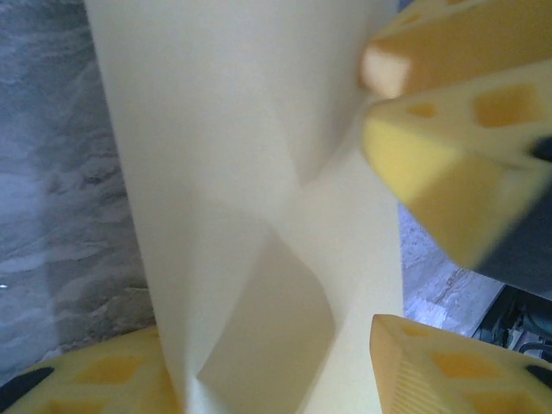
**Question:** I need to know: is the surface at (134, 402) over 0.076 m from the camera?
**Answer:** No

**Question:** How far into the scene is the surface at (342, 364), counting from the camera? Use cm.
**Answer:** Roughly 11.2 cm

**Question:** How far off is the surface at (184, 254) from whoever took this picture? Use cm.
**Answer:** Roughly 7.1 cm

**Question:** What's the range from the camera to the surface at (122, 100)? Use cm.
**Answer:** Roughly 6.5 cm

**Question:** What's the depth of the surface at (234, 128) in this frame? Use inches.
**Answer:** Roughly 2.9 in

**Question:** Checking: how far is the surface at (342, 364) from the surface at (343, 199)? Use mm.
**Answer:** Roughly 55 mm

